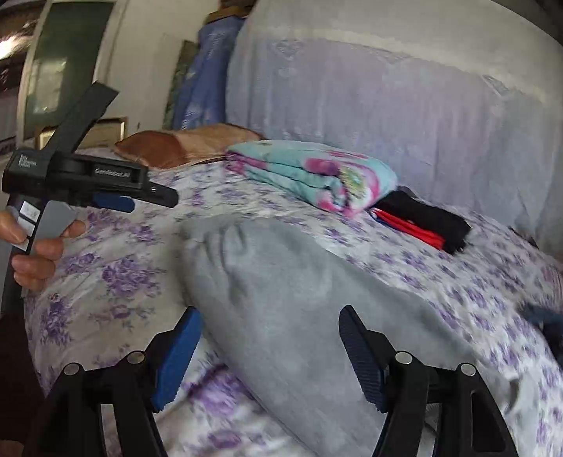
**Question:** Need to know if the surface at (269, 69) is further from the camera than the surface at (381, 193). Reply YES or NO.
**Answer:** YES

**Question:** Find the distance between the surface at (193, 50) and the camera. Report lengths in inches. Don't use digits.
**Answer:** fifty-three inches

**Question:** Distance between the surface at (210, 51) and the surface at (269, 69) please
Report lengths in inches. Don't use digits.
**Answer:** twenty-seven inches

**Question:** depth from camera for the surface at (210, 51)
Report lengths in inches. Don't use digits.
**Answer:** fifty inches

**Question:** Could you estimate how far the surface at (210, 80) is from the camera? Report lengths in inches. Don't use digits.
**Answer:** fifty inches

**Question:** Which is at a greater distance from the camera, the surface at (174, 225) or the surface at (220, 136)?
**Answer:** the surface at (220, 136)

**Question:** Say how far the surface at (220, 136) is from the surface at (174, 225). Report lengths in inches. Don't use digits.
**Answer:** twenty-four inches

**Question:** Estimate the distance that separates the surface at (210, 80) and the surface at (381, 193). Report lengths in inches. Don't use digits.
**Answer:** fifty inches

